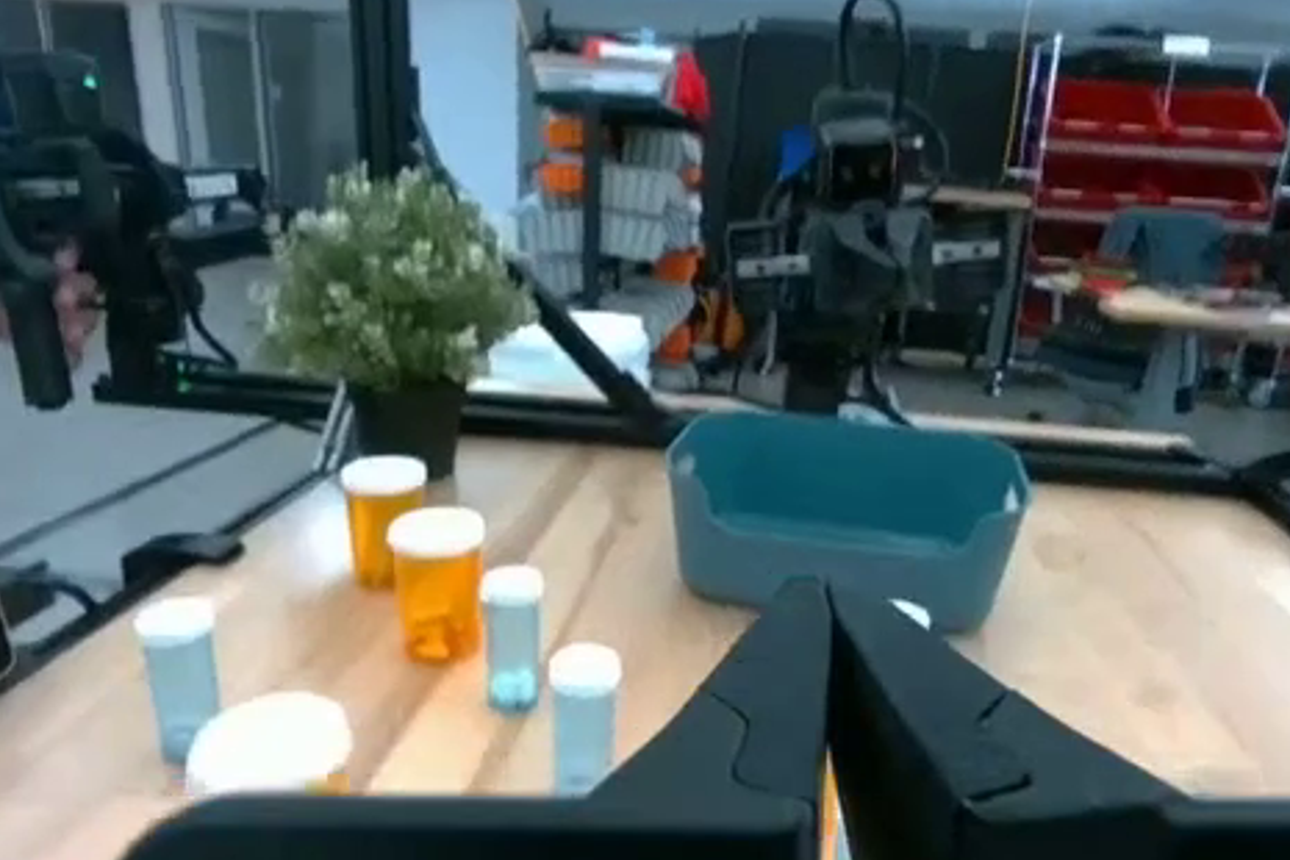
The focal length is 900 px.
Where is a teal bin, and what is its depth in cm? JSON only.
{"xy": [866, 506], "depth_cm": 60.3}
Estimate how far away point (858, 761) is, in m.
0.084
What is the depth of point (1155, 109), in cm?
421.6
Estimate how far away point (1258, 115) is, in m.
4.147
